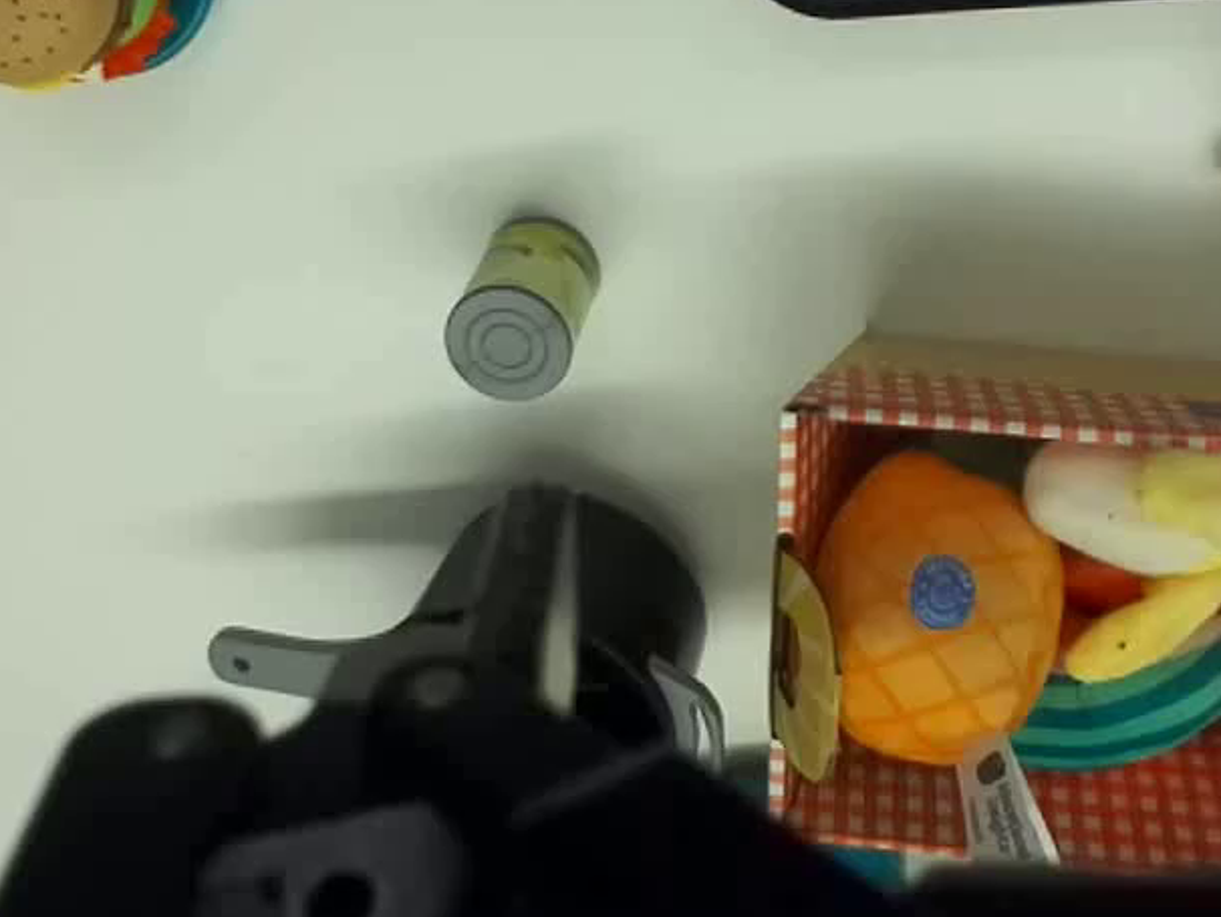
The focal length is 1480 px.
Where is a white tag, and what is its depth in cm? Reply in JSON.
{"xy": [1000, 815], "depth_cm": 43.1}
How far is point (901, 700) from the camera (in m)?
0.450
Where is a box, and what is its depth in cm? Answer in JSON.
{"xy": [1213, 805], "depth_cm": 54.0}
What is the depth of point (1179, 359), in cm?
53.3
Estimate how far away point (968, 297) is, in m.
0.530
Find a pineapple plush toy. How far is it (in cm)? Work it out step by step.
Location: (937, 563)
Opposite edges: (874, 748), (988, 483)
Size in pixels = √((988 - 874)² + (748 - 483)²) = 288 px
Physical size ≈ 9.1 cm
Distance from the camera = focal length · physical size / size in pixels = 1480 · 9.1 / 288 = 46.8 cm
